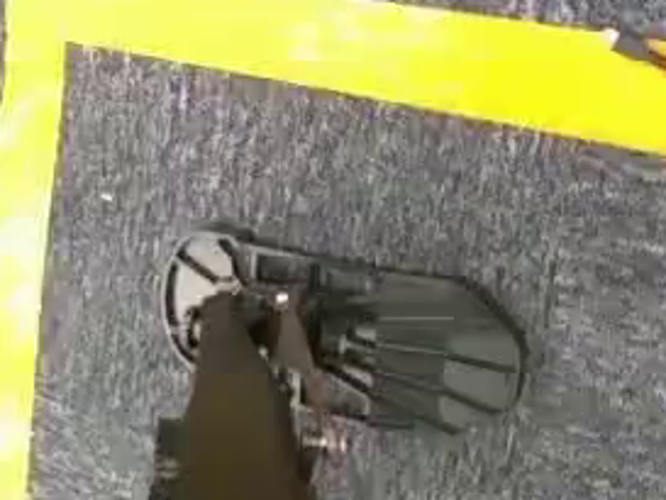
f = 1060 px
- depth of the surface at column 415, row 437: 68.2 centimetres.
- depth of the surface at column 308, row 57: 66.0 centimetres.
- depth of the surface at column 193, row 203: 71.7 centimetres.
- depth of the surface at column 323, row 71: 65.9 centimetres.
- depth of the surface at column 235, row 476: 39.7 centimetres.
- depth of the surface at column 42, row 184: 77.2 centimetres.
